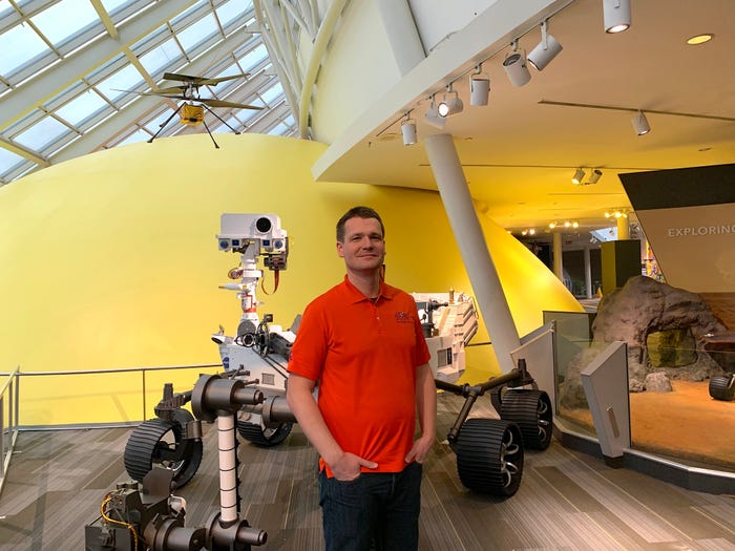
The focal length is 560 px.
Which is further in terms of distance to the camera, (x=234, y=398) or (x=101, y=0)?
(x=101, y=0)

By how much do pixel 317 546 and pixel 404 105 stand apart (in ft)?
13.0

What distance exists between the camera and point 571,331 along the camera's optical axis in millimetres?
5766

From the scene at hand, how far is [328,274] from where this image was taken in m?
9.07

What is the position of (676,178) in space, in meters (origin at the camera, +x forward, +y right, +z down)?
(8.41, 4.64, -1.45)

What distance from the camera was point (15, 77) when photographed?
13328 mm

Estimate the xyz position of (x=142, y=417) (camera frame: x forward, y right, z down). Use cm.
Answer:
(747, -301, 189)

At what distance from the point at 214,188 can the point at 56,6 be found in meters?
7.29

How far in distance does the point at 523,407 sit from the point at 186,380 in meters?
4.67

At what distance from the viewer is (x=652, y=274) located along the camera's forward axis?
22.4m

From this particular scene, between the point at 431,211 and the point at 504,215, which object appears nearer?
the point at 431,211

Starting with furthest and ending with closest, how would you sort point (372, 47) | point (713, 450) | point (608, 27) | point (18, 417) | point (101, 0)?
point (101, 0)
point (372, 47)
point (18, 417)
point (713, 450)
point (608, 27)

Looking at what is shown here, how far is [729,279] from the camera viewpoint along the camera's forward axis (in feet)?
27.7

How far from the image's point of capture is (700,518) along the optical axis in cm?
385

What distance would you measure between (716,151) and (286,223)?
22.0ft

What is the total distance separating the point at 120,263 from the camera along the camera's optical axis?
28.0 ft

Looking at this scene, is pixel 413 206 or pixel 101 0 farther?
pixel 101 0

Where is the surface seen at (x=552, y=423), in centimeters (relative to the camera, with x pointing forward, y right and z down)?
(591, 196, 156)

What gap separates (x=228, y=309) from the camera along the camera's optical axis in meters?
8.47

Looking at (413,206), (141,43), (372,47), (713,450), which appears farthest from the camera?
(141,43)

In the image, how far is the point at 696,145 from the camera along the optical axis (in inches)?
308

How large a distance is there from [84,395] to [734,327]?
30.4 ft

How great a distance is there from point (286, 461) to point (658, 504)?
3.24 meters
